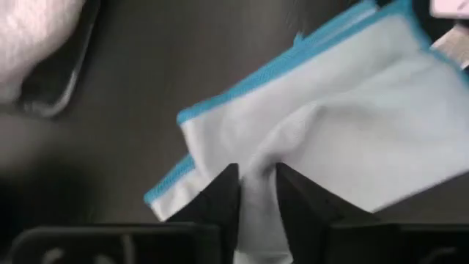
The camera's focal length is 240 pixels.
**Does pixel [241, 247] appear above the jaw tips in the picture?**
No.

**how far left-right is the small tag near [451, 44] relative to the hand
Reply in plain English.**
Estimate: 13.1 cm to the right.

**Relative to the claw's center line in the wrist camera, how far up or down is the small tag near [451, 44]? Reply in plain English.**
Should be 5.8 cm up.

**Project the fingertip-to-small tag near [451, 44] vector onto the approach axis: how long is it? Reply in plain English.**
That'd be 6.9 cm.

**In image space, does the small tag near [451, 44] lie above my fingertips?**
Yes.

